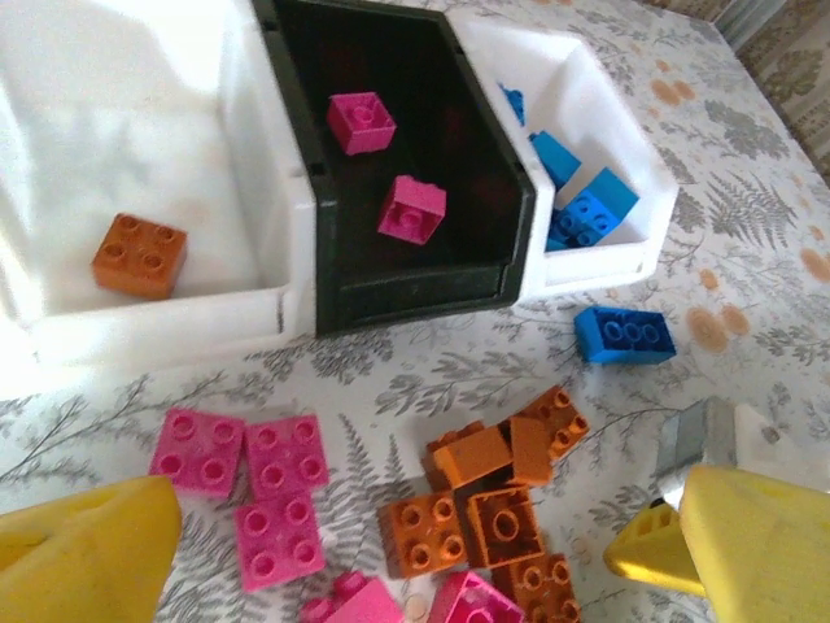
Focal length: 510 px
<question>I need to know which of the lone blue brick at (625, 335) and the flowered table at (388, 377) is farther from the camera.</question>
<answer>the lone blue brick</answer>
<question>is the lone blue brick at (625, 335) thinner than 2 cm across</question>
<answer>no</answer>
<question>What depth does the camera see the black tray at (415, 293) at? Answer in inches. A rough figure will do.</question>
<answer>10 in</answer>
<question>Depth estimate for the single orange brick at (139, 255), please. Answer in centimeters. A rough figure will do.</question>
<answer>23 cm</answer>
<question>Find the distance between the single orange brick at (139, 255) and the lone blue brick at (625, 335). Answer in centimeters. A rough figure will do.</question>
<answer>28 cm</answer>
